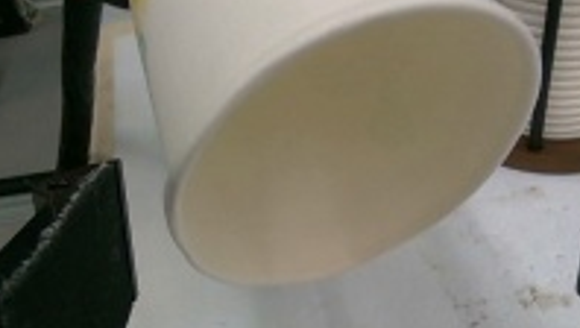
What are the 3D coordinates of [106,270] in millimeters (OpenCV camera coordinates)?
(-29, 17, 100)

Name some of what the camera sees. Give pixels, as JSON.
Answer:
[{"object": "cup", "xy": [332, 89]}]

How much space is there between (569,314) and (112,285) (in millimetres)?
208

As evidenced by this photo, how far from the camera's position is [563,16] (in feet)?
0.990

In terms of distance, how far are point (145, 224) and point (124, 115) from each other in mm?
123

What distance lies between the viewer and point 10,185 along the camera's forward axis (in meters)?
1.645

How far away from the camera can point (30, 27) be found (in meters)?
2.608

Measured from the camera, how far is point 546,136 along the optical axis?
336 millimetres

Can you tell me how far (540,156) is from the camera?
32.8 cm

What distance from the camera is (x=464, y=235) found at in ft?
0.968

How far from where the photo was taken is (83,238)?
0.092 m

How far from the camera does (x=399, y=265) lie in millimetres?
283

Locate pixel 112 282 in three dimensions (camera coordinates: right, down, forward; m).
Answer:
(-0.029, 0.019, 0.102)
